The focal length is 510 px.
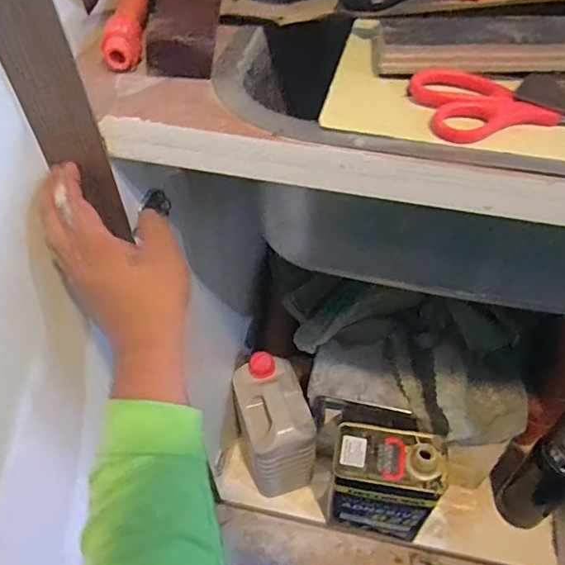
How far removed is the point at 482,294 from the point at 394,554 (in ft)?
2.43

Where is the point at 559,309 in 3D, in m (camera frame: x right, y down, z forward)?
(0.251, 0.025, 0.445)

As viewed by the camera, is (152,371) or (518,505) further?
(518,505)

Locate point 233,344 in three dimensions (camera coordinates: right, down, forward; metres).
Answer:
(-0.086, 0.114, 0.906)

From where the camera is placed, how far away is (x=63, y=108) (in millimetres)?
375

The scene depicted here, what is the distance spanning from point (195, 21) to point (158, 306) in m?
0.23

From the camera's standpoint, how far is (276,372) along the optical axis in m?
0.86

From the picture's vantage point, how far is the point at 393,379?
2.706 ft

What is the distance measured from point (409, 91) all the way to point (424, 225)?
10.7 cm

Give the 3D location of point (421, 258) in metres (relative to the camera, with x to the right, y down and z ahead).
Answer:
(0.124, -0.020, 0.444)

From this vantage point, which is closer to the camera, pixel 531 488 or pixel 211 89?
pixel 211 89

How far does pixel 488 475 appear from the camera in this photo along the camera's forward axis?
36.22 inches

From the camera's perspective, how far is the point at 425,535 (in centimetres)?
90.0

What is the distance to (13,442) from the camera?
1.402ft

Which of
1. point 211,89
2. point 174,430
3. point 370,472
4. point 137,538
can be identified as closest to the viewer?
point 137,538

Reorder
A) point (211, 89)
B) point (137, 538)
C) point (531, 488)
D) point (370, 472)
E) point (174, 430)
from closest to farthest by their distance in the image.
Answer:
point (137, 538), point (174, 430), point (211, 89), point (370, 472), point (531, 488)

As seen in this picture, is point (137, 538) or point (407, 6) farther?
point (407, 6)

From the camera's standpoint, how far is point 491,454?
0.93 metres

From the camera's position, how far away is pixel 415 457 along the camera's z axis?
2.396 ft

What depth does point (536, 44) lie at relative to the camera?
1.169 feet

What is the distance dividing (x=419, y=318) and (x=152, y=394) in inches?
24.17

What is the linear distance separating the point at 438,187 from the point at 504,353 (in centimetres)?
59.5

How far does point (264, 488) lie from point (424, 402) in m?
0.38
